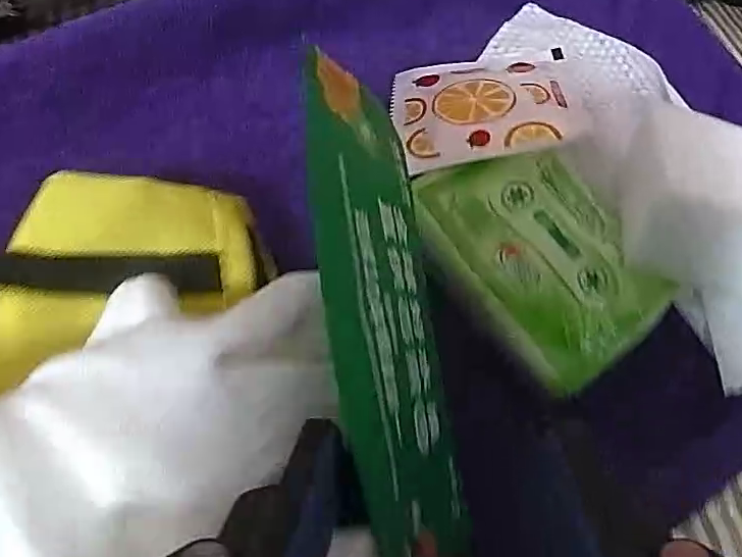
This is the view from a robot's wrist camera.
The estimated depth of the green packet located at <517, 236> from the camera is 17.1 cm.
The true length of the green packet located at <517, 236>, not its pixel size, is 7.1 cm.
